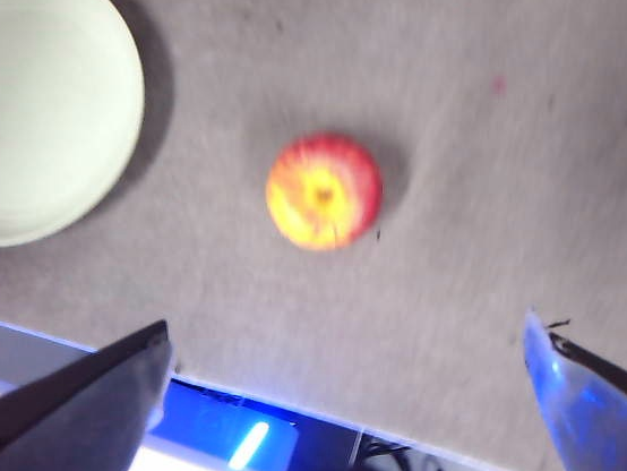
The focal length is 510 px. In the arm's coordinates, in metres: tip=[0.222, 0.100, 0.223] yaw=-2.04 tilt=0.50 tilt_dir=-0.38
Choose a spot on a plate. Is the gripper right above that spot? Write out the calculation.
Plate: pixel (50, 103)
Going straight down, the gripper lands at: (364, 316)
Gap right in the image: about -0.224 m
Gap up in the image: about 0.146 m
Image right, in the arm's axes = (cos(yaw), sin(yaw)) = (cos(-2.04), sin(-2.04)) = (-0.452, -0.892)
Image up, in the arm's axes = (-sin(yaw), cos(yaw)) = (0.892, -0.452)
Move = gap right * image right + gap up * image up = -0.224 * (-0.452, -0.892) + 0.146 * (0.892, -0.452) = (0.231, 0.134) m
Target = tip + move = (0.222, 0.100) + (0.231, 0.134) = (0.453, 0.234) m
Length of the move = sqrt(0.231^2 + 0.134^2) = 0.267 m
Lined up (within 0.02 m)? 0.267 >= 0.02, so no
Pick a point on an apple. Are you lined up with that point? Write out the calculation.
Apple: pixel (323, 193)
Going straight down, the gripper lands at: (364, 316)
Gap right in the image: about -0.024 m
Gap up in the image: about 0.071 m
Image right, in the arm's axes = (cos(yaw), sin(yaw)) = (cos(-2.04), sin(-2.04)) = (-0.452, -0.892)
Image up, in the arm's axes = (-sin(yaw), cos(yaw)) = (0.892, -0.452)
Move = gap right * image right + gap up * image up = -0.024 * (-0.452, -0.892) + 0.071 * (0.892, -0.452) = (0.074, -0.011) m
Target = tip + move = (0.222, 0.100) + (0.074, -0.011) = (0.296, 0.089) m
Length of the move = sqrt(0.074^2 + (-0.011)^2) = 0.075 m
Lined up (within 0.02 m)? 0.075 >= 0.02, so no
